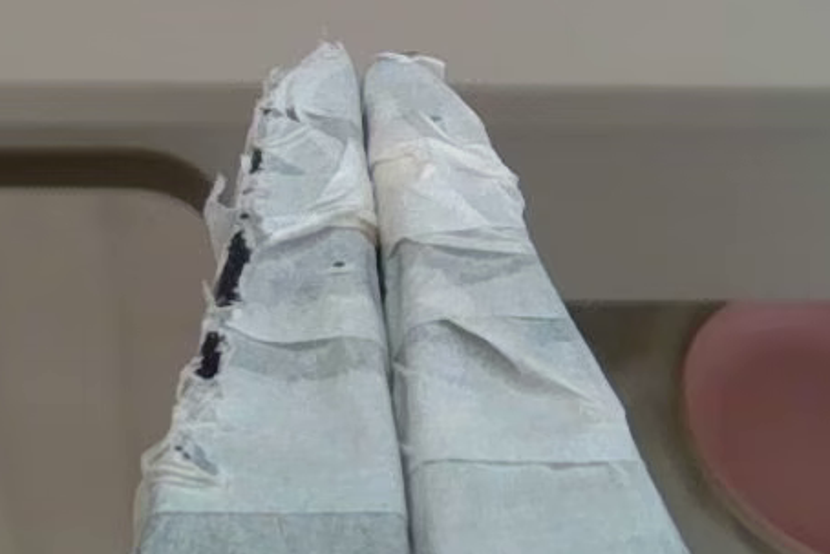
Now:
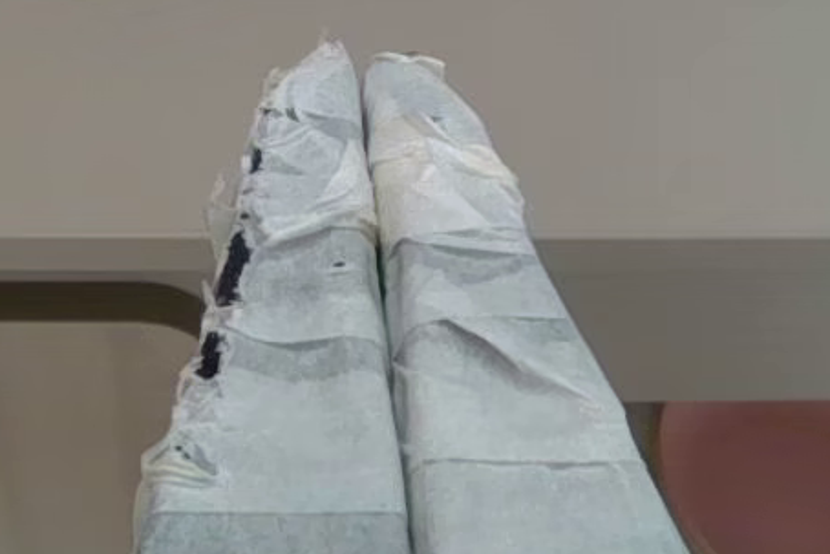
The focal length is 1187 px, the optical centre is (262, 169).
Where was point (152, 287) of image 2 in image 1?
[148, 157]
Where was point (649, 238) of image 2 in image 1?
[701, 85]
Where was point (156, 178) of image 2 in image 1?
[150, 21]
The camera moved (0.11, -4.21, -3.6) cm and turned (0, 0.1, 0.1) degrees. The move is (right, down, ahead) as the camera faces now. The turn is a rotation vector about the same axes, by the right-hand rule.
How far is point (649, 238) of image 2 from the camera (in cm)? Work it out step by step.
In image 1: (701, 85)
Lens distortion: small
With the camera's turn undone = (701, 85) rotated by (0, -0.1, -0.1) degrees = (698, 84)
Shift in y = 84 − 238 = -154 px
Pixels from centre = 84 − 169 = -85 px
Depth = (focal length × move down − pixels from centre × move ahead) ÷ shift = (1187 × (-4.21) − (-85) × (-3.6)) ÷ (-154) = (-4997.27 − 306) ÷ (-154) = -5303.27 ÷ (-154) = 34.4 cm
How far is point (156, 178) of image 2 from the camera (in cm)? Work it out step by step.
In image 1: (150, 21)
Lens distortion: small
With the camera's turn undone = (150, 21) rotated by (0, -0.1, -0.1) degrees = (148, 21)
Shift in y = 21 − 178 = -157 px
Pixels from centre = 21 − 169 = -148 px
Depth = (focal length × move down − pixels from centre × move ahead) ÷ shift = (1187 × (-4.21) − (-148) × (-3.6)) ÷ (-157) = (-4997.27 − 532.8) ÷ (-157) = -5530.07 ÷ (-157) = 35.2 cm
